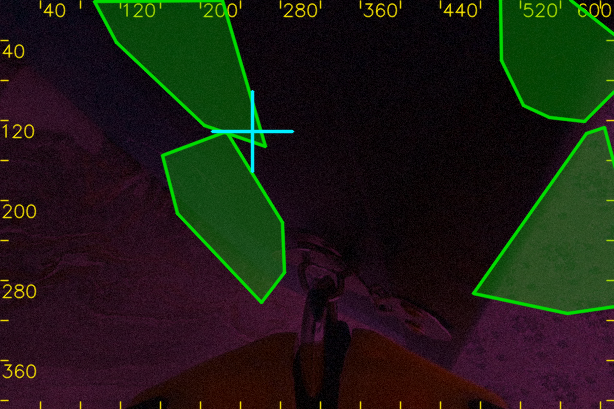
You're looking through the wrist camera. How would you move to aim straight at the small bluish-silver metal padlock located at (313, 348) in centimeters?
right: 0.0 centimetres; up: 1.6 centimetres

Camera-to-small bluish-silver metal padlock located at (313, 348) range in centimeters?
7.3 centimetres

